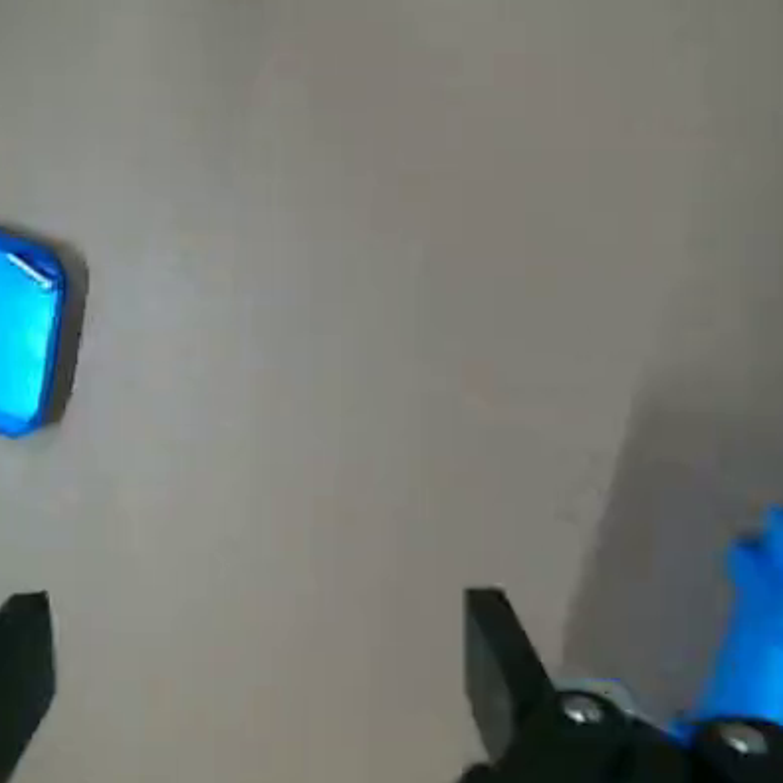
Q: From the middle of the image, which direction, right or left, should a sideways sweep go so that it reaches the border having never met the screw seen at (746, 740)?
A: left
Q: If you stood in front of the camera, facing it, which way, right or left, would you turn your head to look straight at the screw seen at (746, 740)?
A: left
